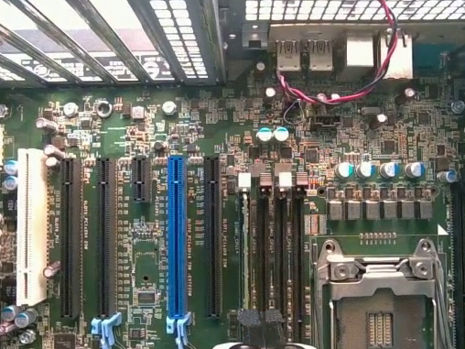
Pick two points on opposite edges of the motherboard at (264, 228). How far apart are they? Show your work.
Real span ≈ 26.8 cm
Opposite edges: (2, 235), (455, 224)
Span in the image = √((455 − 2)² + (235 − 224)²) = 453 px
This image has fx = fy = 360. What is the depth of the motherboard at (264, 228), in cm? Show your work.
Distance from the camera = focal length × real span / span in the image = 360 × 26.8 / 453 = 21.3 cm
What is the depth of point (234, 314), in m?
0.21
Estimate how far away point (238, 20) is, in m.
0.18
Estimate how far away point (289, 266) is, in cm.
20.8
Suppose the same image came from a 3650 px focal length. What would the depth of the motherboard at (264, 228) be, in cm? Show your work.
Distance from the camera = focal length × real span / span in the image = 3650 × 26.8 / 453 = 215.9 cm
